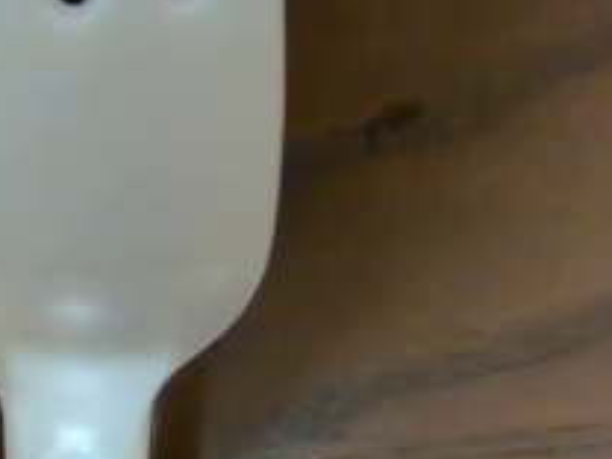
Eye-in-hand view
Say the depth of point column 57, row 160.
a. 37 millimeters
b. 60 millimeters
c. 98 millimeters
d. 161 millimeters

b

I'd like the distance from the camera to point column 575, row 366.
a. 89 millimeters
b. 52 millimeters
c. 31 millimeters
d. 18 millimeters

a

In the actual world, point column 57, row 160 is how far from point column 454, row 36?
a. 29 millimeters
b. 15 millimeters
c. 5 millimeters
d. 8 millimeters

a

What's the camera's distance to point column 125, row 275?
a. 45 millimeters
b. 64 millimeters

b

